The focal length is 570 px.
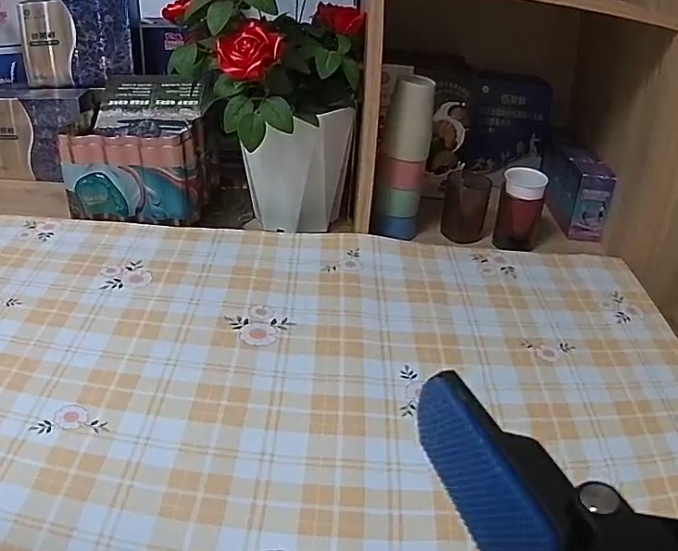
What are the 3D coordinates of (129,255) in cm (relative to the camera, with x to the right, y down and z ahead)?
(-26.3, -2.4, 68.5)

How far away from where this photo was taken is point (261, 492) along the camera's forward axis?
41.9cm

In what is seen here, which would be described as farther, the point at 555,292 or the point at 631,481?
the point at 555,292

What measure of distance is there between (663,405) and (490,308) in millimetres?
241

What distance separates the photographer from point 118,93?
84.3 centimetres

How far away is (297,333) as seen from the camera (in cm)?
59.2

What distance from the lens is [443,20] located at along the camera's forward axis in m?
0.926

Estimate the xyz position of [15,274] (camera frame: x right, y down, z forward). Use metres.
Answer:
(-0.392, 0.004, 0.617)

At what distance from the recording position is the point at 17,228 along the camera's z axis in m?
0.712

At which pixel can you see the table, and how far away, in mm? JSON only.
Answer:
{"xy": [192, 370], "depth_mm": 525}

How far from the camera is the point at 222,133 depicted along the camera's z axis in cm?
93.8

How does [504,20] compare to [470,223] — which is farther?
[504,20]

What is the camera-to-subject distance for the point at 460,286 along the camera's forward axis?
0.696 meters

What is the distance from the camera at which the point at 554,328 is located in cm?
63.7

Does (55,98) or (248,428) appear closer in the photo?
(248,428)

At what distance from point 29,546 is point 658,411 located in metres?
0.589

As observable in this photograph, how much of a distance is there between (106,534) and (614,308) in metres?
0.626

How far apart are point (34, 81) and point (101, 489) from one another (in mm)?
768
